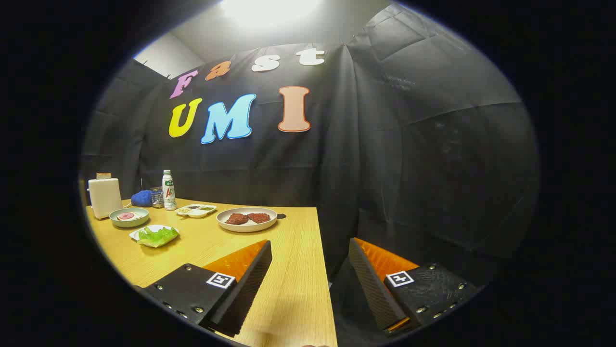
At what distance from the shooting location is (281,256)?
251 millimetres

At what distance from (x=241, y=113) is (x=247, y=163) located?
0.939 ft

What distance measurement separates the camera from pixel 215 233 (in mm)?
317

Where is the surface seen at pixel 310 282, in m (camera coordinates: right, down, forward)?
(-0.003, 0.169, 0.179)

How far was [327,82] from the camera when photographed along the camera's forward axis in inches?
22.74

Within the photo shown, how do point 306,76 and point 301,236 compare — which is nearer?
point 301,236

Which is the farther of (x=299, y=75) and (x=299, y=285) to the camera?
(x=299, y=75)

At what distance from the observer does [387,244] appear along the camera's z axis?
0.534m

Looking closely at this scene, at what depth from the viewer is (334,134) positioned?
63.1 cm

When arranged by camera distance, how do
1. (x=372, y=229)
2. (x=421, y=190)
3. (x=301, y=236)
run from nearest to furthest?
(x=301, y=236)
(x=421, y=190)
(x=372, y=229)

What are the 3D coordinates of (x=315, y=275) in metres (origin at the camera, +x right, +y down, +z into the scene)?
(0.005, 0.166, 0.196)

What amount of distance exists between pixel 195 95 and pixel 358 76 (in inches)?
36.90

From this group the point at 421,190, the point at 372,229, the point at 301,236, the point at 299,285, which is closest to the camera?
the point at 299,285

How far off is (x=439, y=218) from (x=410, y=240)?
0.146 meters

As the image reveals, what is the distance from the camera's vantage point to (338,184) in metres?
0.649

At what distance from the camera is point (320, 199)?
66.6 centimetres

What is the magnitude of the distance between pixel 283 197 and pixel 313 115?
0.430 meters

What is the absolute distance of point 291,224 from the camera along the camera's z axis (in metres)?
0.416

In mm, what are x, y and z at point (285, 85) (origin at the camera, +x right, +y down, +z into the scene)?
(-131, -522, 627)

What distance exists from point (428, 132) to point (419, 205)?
0.315 m

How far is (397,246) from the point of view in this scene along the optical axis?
0.498 m

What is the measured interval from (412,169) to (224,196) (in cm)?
82.1

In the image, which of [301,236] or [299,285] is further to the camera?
[301,236]
